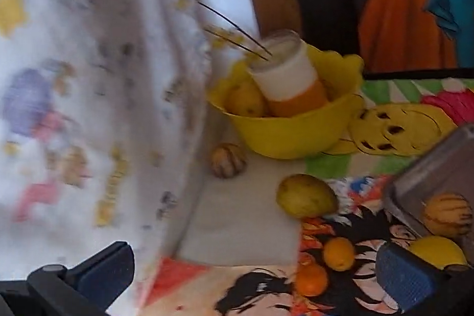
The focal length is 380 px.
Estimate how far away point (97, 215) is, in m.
0.240
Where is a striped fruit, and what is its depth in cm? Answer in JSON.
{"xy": [449, 213], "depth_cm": 33.8}
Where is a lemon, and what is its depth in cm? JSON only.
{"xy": [440, 251], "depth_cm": 30.4}
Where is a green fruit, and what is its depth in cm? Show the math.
Location: (304, 196)
Edge pixels: (276, 198), (334, 193)
Apparent size = sqrt((334 - 276)^2 + (198 - 193)^2) = 58 px
Actual size ≈ 6.7 cm
Depth = focal length * actual size / apparent size = 380 * 6.7 / 58 = 43.9 cm
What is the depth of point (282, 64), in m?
0.459
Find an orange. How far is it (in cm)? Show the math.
Location: (338, 251)
Edge pixels: (338, 237), (338, 271)
Apparent size = 271 - 237 = 34 px
Actual size ≈ 3.4 cm
Depth = focal length * actual size / apparent size = 380 * 3.4 / 34 = 38.0 cm
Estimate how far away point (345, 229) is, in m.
0.417
